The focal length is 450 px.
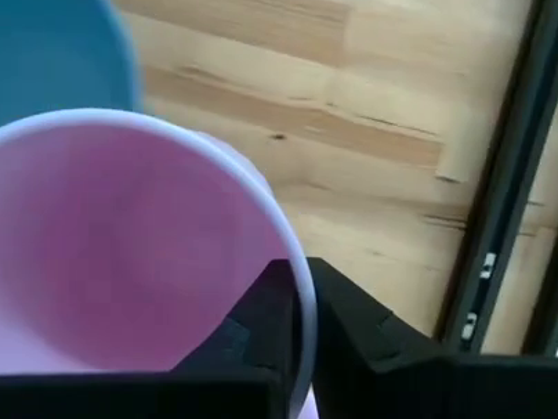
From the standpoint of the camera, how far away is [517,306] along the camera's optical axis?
27.6cm

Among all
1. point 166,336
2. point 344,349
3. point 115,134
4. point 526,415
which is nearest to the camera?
point 526,415

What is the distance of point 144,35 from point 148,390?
0.265 meters

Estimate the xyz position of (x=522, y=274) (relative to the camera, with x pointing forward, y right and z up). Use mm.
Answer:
(275, 145, -39)

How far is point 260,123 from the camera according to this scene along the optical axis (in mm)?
269

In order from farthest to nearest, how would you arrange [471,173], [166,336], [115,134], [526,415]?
[471,173]
[166,336]
[115,134]
[526,415]

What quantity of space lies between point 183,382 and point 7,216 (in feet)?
0.311

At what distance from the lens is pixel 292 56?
0.873 ft

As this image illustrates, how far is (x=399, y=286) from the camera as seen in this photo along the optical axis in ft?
0.932

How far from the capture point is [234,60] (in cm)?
26.4

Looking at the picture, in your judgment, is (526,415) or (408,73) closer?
(526,415)

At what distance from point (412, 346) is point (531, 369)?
0.097 feet

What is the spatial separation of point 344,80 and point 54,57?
0.564ft

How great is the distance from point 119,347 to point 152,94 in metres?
0.173

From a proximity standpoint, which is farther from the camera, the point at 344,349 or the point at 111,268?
the point at 111,268

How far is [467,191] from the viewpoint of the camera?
280 millimetres

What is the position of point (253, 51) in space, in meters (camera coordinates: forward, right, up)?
(0.265, -0.016, 0.094)

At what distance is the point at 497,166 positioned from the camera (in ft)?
0.860

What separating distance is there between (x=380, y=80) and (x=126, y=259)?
0.194m

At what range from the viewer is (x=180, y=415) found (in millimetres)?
35

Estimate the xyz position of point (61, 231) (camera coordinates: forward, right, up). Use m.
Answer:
(0.124, -0.062, -0.006)

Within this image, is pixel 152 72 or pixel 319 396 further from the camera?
pixel 152 72

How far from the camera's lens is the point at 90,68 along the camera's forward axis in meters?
0.252
